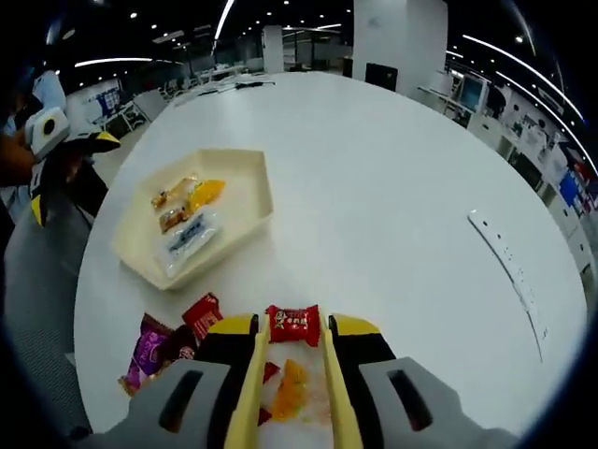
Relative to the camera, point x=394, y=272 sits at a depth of 164 mm.
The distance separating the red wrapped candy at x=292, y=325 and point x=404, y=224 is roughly 162 mm.
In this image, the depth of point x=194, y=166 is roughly 267 mm.
